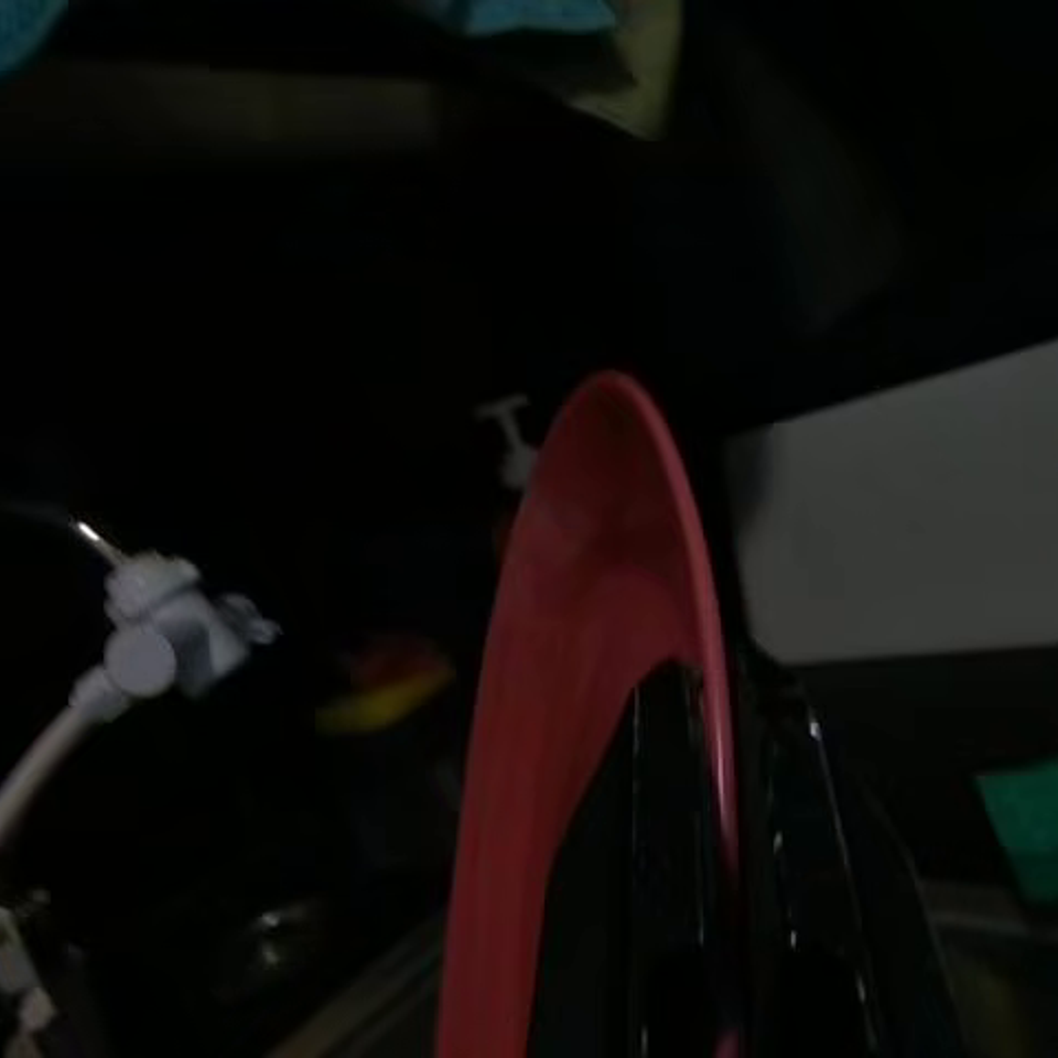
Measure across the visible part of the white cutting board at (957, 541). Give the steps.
Actual size ≈ 18.3 cm
Edges: (926, 382), (979, 648)
Size in pixels = √((979 − 926)² + (648 − 382)²) = 271 px
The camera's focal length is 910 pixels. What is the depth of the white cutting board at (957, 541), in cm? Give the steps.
Depth = focal length × actual size ÷ size in pixels = 910 × 18.3 ÷ 271 = 61.5 cm
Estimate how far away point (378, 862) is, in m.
0.586
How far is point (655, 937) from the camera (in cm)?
7.0
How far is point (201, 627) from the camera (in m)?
0.386
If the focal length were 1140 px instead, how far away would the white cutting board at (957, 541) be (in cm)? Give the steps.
Depth = focal length × actual size ÷ size in pixels = 1140 × 18.3 ÷ 271 = 77.0 cm
